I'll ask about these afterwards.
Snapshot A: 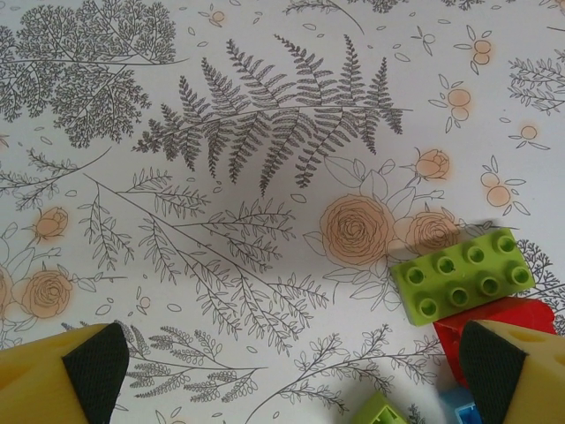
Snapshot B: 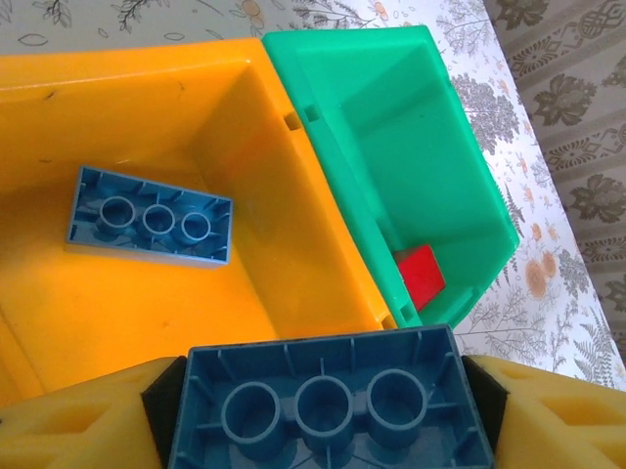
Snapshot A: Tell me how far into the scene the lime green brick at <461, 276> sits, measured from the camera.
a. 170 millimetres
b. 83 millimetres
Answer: a
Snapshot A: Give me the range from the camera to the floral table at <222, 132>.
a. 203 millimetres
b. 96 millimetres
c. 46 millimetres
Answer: a
